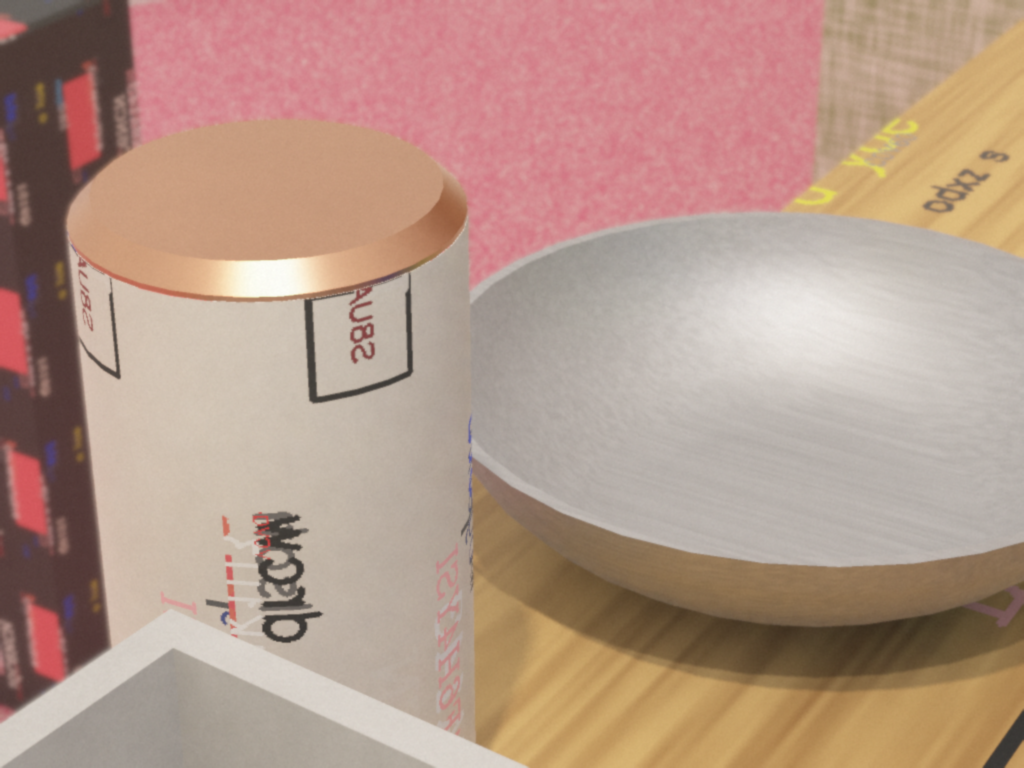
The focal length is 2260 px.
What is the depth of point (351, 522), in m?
0.368
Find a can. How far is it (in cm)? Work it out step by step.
Pixel: (286, 400)
Edge pixels: (89, 434), (470, 429)
Size in the image = √((470 − 89)² + (434 − 429)²) = 381 px
True size ≈ 6.4 cm
Depth = focal length × true size / size in the image = 2260 × 6.4 / 381 = 38.0 cm
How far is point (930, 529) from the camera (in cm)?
49.8
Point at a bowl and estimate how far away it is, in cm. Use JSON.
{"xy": [761, 413], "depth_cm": 54.4}
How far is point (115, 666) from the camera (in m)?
0.332
